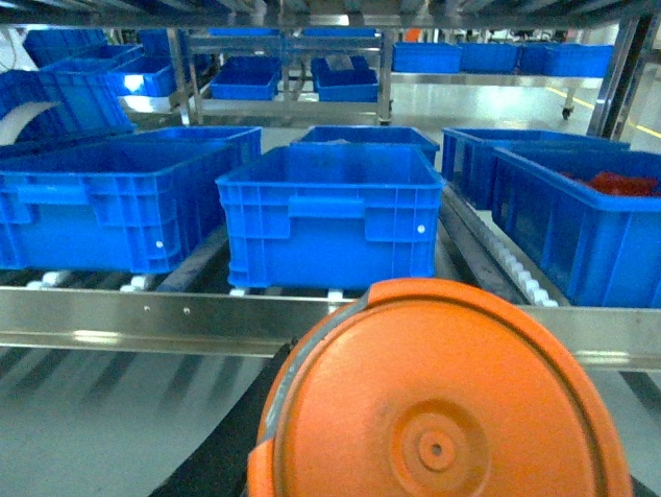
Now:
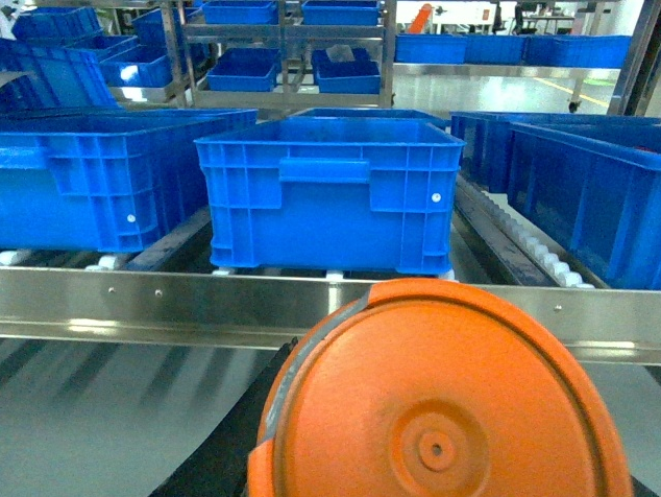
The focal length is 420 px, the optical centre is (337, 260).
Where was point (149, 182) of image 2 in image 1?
[174, 211]
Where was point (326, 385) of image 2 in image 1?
moved
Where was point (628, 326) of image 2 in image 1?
[581, 338]
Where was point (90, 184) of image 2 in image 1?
[125, 216]
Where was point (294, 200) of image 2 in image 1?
[300, 231]
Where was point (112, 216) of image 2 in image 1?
[143, 243]
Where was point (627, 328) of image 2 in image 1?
[580, 339]
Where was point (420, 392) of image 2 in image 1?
moved
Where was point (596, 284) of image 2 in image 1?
[559, 301]
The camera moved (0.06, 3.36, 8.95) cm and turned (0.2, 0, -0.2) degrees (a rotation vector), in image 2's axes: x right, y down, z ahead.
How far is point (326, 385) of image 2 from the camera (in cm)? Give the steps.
In image 1: it moved, so can't triangulate
Estimated depth ≈ 7.8 cm
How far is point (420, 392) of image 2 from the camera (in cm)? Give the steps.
In image 1: it moved, so can't triangulate
Estimated depth ≈ 7.6 cm
